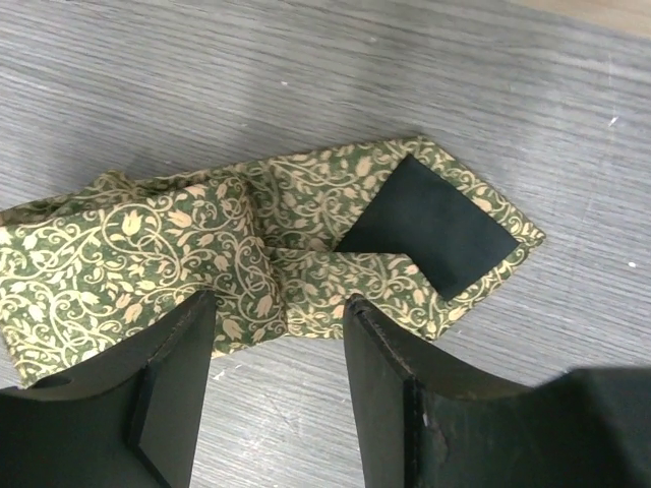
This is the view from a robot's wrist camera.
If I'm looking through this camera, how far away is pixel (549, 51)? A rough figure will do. Along the camera's viewing axis, pixel (549, 51) is 6in out.
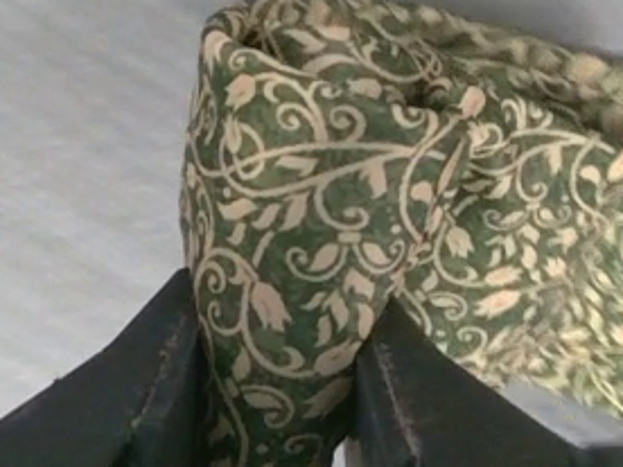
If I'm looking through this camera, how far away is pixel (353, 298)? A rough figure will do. Along the camera's viewing axis, pixel (353, 298) is 4in out.
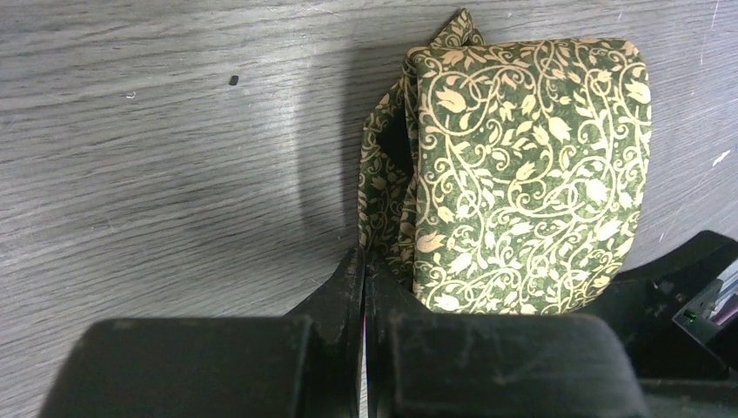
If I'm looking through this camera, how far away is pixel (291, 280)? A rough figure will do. Along the camera's viewing axis, pixel (291, 280) is 5in out.
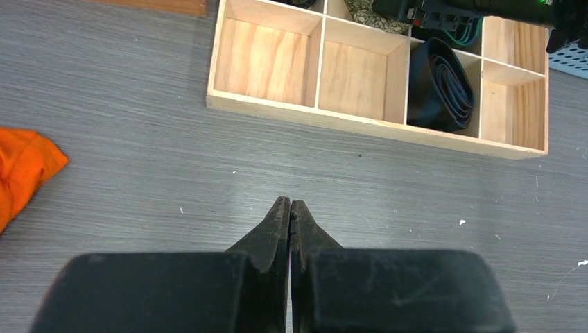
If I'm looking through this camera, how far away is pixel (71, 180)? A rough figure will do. Along the camera's viewing axis, pixel (71, 180) is 12in out.
